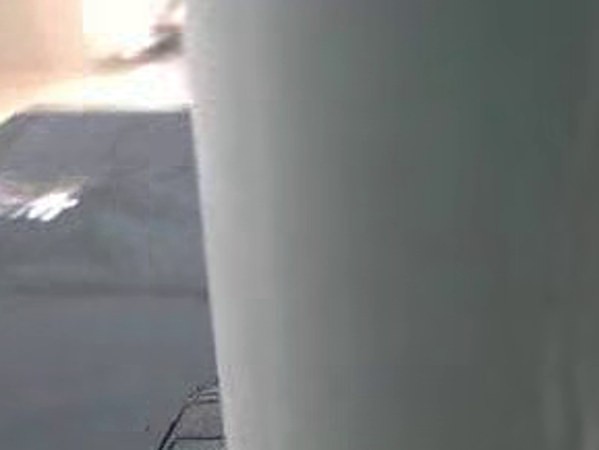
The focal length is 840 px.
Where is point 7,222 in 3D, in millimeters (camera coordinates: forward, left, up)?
(723, 244, 0)

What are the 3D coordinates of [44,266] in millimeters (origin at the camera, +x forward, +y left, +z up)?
(648, 192, -33)

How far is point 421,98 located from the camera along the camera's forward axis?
43 mm

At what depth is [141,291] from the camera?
0.609m

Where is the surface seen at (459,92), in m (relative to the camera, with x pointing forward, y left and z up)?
(0.042, -0.008, 0.006)

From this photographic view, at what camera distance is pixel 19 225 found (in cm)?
71.9

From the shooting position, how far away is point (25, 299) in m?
0.600

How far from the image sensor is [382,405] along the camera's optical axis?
0.161 ft

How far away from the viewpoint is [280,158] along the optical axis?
47mm

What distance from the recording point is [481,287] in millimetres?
45

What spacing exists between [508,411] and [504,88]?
1.9 centimetres

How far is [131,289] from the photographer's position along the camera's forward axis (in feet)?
2.011

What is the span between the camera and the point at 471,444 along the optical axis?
0.049m

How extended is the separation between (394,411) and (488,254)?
11 millimetres

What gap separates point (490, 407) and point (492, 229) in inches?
0.43

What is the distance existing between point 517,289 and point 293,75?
0.016m
